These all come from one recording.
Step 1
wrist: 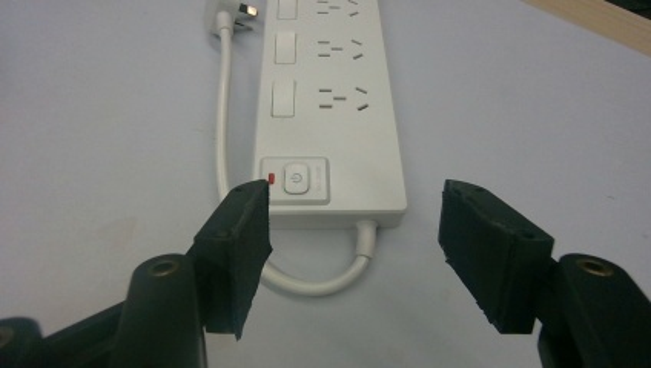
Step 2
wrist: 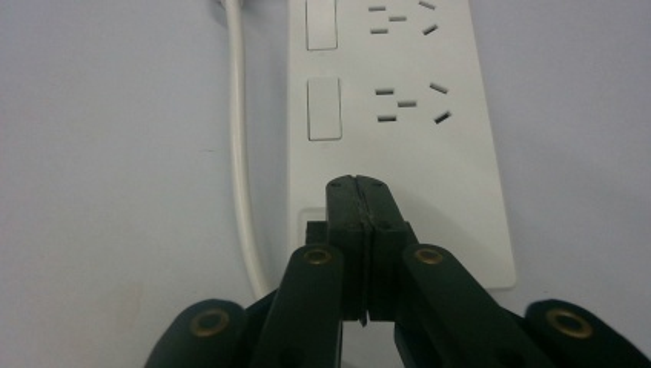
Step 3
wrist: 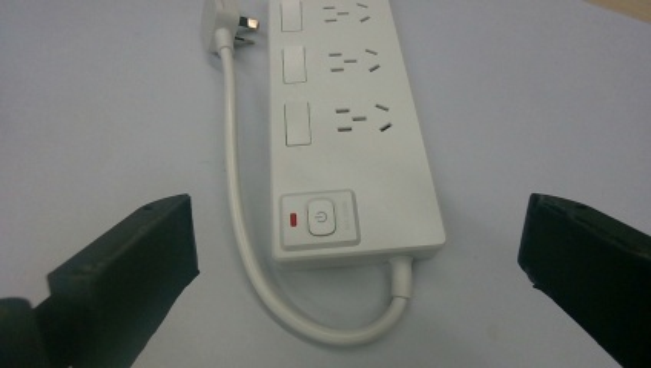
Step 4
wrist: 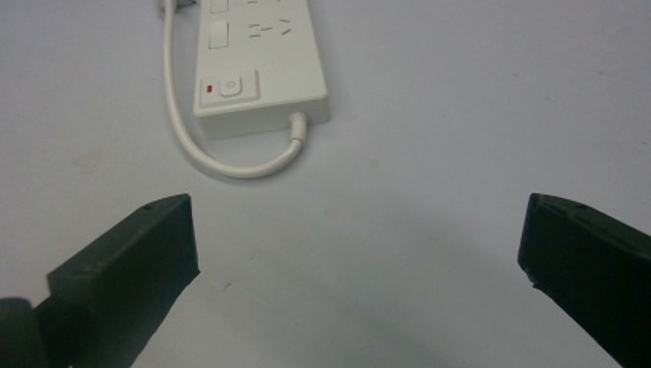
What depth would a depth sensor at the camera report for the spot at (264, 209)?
196 millimetres
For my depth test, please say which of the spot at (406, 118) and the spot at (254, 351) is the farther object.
the spot at (406, 118)
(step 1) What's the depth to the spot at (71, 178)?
206 millimetres
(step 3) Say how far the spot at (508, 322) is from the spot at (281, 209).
128 millimetres
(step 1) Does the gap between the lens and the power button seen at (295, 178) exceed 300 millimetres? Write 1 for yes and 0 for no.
0
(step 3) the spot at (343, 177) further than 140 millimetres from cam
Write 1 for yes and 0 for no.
1
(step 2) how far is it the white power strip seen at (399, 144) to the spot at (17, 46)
228 millimetres
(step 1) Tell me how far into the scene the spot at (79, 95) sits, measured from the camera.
235 millimetres
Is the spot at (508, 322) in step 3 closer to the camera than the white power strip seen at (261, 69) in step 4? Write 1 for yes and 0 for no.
1
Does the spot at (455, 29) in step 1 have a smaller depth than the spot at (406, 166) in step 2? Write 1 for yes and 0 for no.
0
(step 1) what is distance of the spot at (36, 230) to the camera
191 millimetres
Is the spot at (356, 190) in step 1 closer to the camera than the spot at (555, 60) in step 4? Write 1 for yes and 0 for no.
1
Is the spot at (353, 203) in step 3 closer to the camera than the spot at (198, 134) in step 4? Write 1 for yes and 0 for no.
1
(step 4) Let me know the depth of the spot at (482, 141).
214 millimetres
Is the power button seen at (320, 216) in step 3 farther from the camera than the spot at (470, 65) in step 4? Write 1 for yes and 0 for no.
0
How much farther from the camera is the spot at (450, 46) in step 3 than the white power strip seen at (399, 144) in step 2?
112 millimetres
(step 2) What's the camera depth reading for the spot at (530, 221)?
148 millimetres
